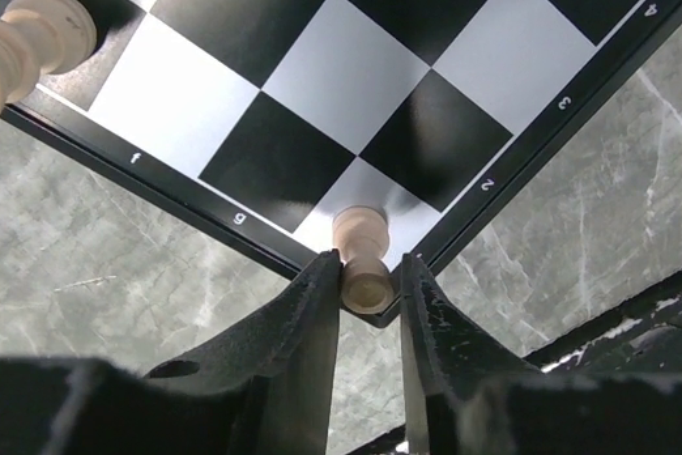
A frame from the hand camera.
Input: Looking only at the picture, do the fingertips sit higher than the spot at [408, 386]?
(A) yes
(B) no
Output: (A) yes
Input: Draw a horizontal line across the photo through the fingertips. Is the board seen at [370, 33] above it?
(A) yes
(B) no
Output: (A) yes
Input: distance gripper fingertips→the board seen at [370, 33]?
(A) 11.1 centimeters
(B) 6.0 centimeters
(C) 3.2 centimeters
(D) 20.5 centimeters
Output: (B) 6.0 centimeters
